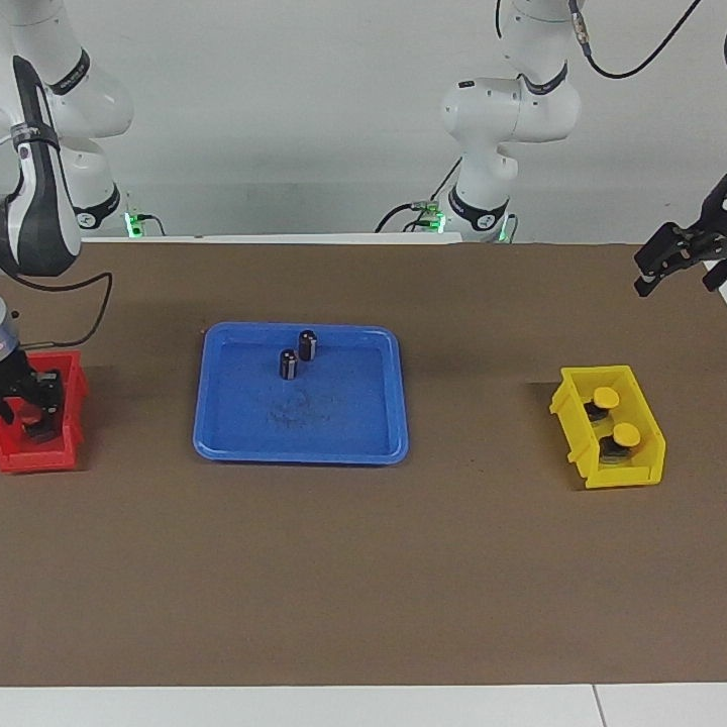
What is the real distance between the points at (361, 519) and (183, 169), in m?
1.296
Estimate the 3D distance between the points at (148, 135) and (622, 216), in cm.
153.4
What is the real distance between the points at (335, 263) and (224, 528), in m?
0.569
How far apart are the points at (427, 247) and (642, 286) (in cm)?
55.4
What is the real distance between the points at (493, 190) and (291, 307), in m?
0.491
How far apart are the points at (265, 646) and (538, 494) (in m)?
0.463
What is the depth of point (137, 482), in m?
0.942
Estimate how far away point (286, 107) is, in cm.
169.4
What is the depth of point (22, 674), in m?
0.784
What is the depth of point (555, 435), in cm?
99.4
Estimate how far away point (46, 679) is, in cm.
78.0
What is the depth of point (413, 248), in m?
1.243
